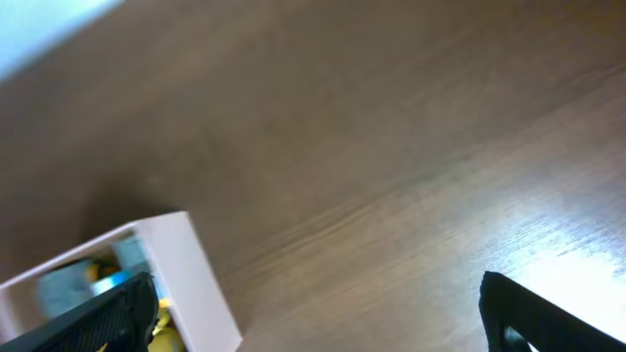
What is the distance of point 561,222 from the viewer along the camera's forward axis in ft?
1.21

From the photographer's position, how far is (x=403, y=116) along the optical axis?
15.24 inches

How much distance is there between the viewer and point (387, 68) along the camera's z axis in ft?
1.28

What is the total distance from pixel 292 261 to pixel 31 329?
0.30 meters

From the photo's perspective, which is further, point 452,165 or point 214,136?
point 214,136

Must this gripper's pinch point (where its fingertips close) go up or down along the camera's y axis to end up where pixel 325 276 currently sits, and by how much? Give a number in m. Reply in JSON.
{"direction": "down", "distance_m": 0.092}

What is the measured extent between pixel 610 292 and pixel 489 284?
16.31 inches

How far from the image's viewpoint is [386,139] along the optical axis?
0.39m

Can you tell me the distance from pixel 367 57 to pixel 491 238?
0.870 feet

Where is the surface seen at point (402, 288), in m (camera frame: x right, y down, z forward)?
(0.113, 0.139, 0.386)

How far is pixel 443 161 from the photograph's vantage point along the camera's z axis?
0.38m

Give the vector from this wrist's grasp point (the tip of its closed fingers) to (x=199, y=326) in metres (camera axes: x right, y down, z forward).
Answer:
(-0.116, 0.124, 0.236)

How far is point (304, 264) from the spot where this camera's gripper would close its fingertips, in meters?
0.31

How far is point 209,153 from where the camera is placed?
41.2 cm

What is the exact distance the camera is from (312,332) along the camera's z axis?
1.303 feet

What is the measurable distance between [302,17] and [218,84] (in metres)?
0.14

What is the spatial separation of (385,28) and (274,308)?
1.237 feet

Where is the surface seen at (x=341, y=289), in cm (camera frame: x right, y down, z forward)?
(3.9, 14.3, 39.4)

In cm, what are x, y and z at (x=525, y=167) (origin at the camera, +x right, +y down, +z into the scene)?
(25.5, -0.8, 37.2)

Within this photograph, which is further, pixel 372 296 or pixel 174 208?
pixel 174 208

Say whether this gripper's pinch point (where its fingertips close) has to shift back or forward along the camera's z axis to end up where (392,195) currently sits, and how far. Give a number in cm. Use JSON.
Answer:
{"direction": "forward", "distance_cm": 29.3}

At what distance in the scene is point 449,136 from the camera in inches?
15.02

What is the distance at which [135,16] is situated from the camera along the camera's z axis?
16.68 inches

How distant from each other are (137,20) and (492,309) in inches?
19.82

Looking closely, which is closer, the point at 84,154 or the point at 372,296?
the point at 372,296
